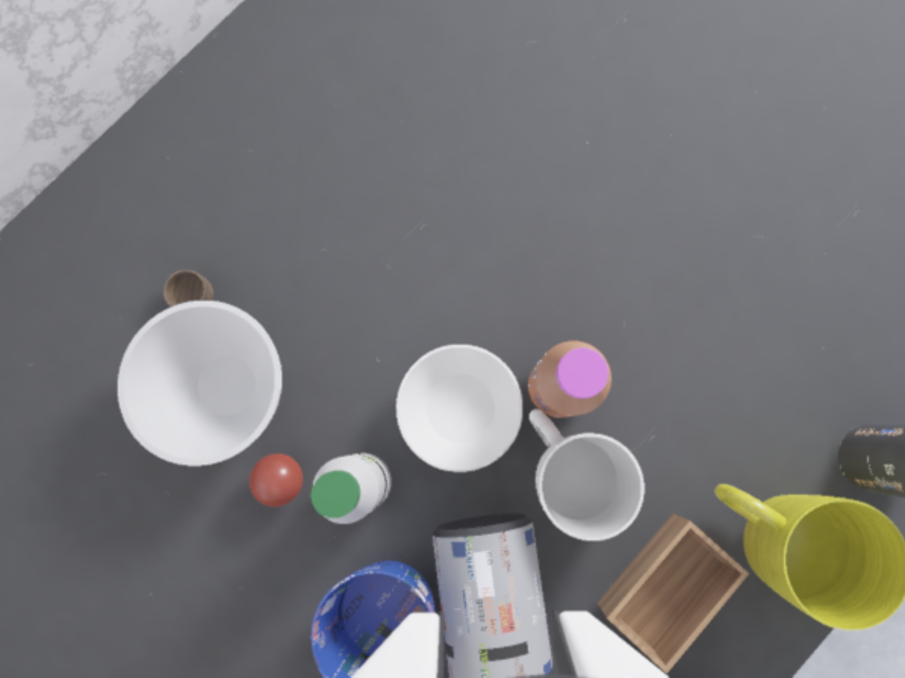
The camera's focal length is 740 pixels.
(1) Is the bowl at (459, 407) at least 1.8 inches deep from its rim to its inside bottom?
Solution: No.
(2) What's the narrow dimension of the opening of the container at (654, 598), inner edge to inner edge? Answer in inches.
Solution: 1.9
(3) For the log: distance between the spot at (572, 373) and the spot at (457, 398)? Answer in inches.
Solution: 6.4
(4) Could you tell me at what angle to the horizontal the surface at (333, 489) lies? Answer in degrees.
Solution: 0
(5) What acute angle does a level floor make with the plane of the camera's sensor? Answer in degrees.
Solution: 7
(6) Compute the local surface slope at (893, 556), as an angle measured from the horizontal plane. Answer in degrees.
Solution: 89
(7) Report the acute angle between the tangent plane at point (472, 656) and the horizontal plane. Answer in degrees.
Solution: 28
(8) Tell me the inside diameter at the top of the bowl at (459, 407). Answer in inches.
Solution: 3.6
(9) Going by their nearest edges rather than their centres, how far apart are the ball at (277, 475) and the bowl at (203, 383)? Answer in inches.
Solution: 0.8
